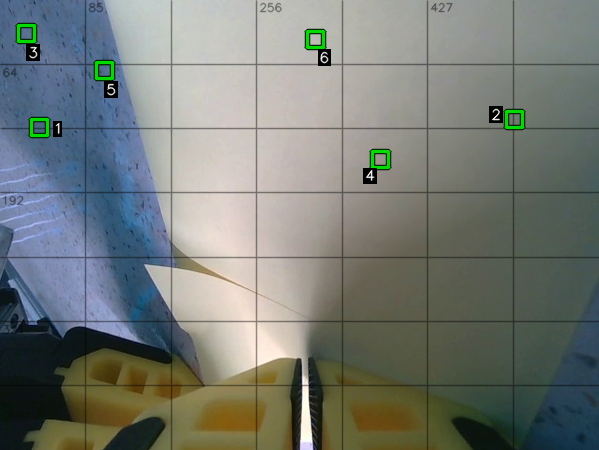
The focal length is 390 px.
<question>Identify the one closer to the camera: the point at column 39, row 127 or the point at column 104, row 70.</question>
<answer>The point at column 104, row 70.</answer>
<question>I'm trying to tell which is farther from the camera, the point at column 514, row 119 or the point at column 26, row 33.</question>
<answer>The point at column 26, row 33.</answer>
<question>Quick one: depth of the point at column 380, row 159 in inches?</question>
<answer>Approx. 2.4 inches.</answer>
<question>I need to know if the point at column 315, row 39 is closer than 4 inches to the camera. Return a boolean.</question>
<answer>True</answer>
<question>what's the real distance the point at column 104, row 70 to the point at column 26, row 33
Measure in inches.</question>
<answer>Approx. 2.8 inches.</answer>
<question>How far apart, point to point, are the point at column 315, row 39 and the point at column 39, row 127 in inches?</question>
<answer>Approx. 7.4 inches.</answer>
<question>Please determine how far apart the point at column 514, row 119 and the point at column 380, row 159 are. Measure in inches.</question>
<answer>Approx. 0.8 inches.</answer>
